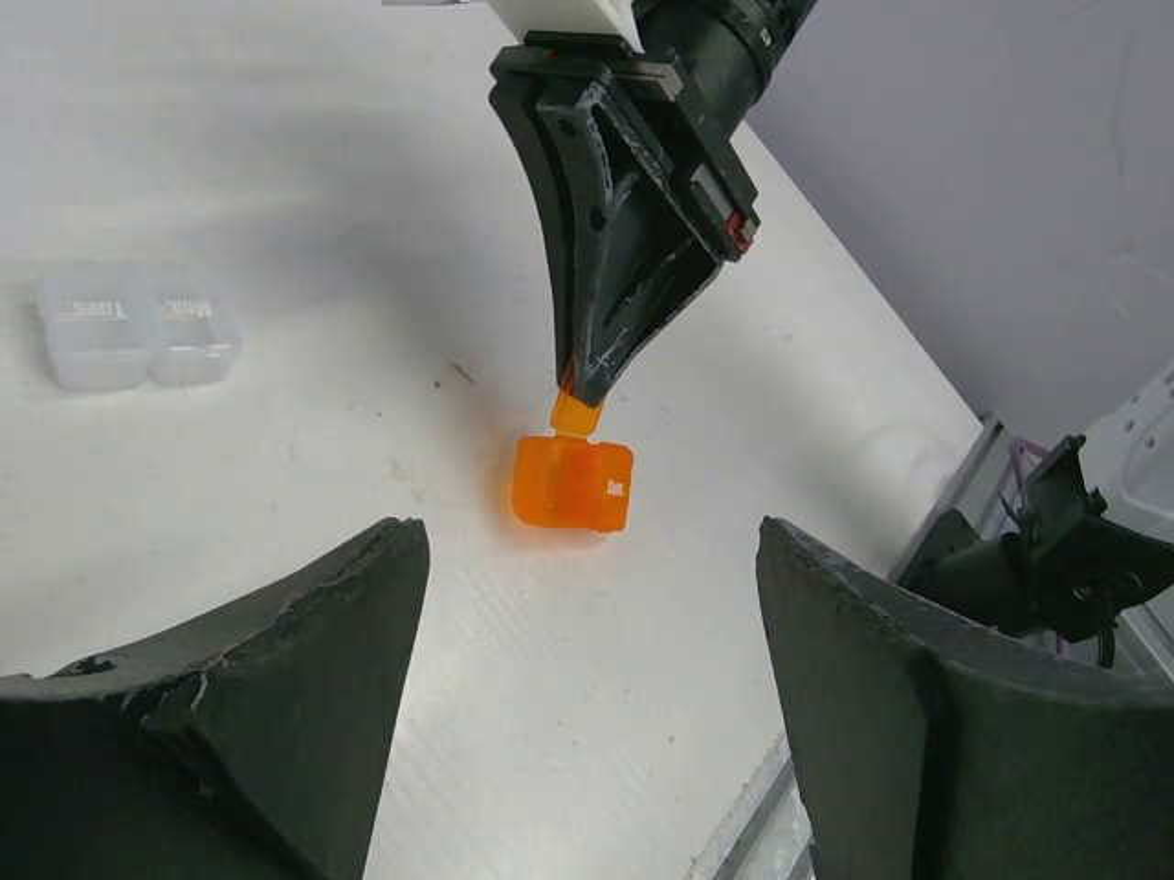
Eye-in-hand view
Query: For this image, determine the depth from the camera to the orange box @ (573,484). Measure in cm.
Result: The orange box @ (573,484) has a depth from the camera of 31.1 centimeters.
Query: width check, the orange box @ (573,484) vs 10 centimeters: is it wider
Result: no
